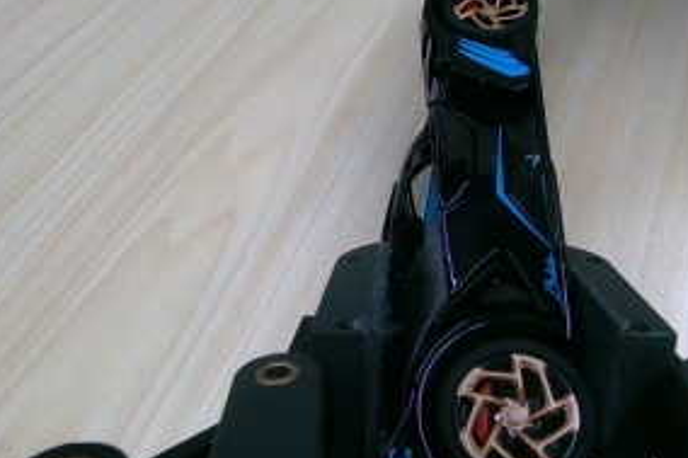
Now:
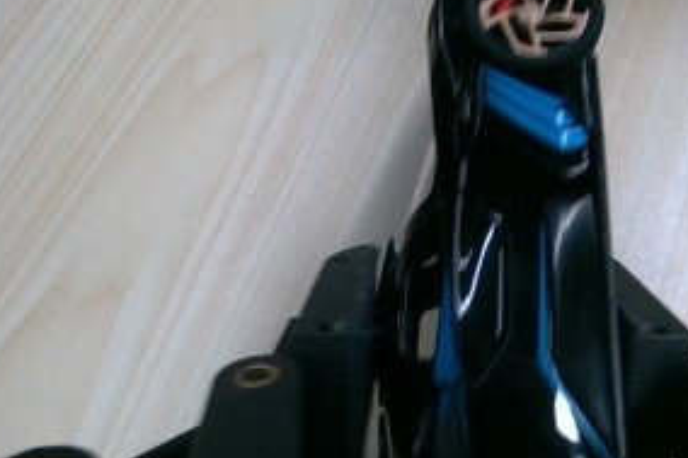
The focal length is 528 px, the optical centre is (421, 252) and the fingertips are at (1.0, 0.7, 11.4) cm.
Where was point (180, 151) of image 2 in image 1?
[146, 304]
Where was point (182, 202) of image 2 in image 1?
[142, 353]
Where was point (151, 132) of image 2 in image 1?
[121, 286]
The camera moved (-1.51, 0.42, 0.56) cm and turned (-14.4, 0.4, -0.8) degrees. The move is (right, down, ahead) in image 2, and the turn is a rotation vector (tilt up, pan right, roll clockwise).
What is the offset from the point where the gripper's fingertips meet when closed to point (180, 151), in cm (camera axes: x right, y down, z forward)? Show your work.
In image 1: (146, 304)
Lens distortion: small
With the camera's turn undone = (146, 304) rotated by (14.4, -0.4, 0.8) degrees = (139, 166)
Shift in x = 139 − 180 = -41 px
Pixels from centre = 139 − 421 = -282 px
Depth = (focal length × move right − pixels from centre × move ahead) / shift = (528 × (-1.51) − (-282) × 0.56) / (-41) = (-797.28 − (-157.92)) / (-41) = -639.36 / (-41) = 15.6 cm
Right of the camera = (x − centre x) × depth / focal length = (180 − 421) × 15.6 / 528 = -7.1 cm
Down from the camera = (y − centre y) × depth / focal length = (151 − 252) × 15.6 / 528 = -3.0 cm
Offset = (right, down, depth) − fingertips = (-7.1, -3.0, 15.6) − (1.0, 0.7, 11.4) = (-8.1, -3.7, 4.2) cm
Between the fingers? no
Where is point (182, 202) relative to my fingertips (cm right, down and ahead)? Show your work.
In image 1: (142, 353)
Lens distortion: small
With the camera's turn undone = (142, 353) rotated by (14.4, -0.4, 0.8) degrees = (141, 215)
Shift in x = 141 − 182 = -41 px
Pixels from centre = 141 − 421 = -280 px
Depth = (focal length × move right − pixels from centre × move ahead) / shift = (528 × (-1.51) − (-280) × 0.56) / (-41) = (-797.28 − (-156.8)) / (-41) = -640.48 / (-41) = 15.6 cm
Right of the camera = (x − centre x) × depth / focal length = (182 − 421) × 15.6 / 528 = -7.1 cm
Down from the camera = (y − centre y) × depth / focal length = (202 − 252) × 15.6 / 528 = -1.5 cm
Offset = (right, down, depth) − fingertips = (-7.1, -1.5, 15.6) − (1.0, 0.7, 11.4) = (-8.1, -2.2, 4.2) cm
Between the fingers? no
